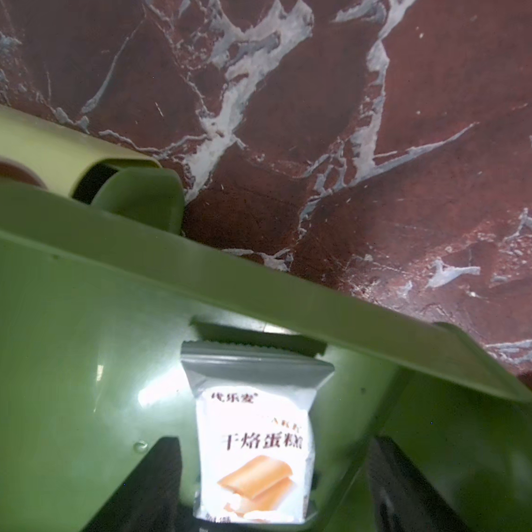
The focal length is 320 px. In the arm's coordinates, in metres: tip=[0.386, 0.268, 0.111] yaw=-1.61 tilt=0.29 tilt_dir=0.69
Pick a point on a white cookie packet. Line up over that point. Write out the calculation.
White cookie packet: pixel (254, 387)
Going straight down, the gripper lands at: (288, 401)
Error right in the picture ≈ -0.012 m
Error up in the picture ≈ 0.005 m
Picture right, in the arm's axes = (cos(yaw), sin(yaw)) = (cos(-1.61), sin(-1.61)) = (-0.039, -0.999)
Picture up, in the arm's axes = (-sin(yaw), cos(yaw)) = (0.999, -0.039)
Move = error right × picture right + error up × picture up = -0.012 × (-0.039, -0.999) + 0.005 × (0.999, -0.039) = (0.005, 0.012) m
Target = tip + move = (0.386, 0.268) + (0.005, 0.012) = (0.391, 0.280) m
Length of the move = √(0.005² + 0.012²) = 0.013 m
Already lined up (within 0.02 m)? 0.013 < 0.02, so yes
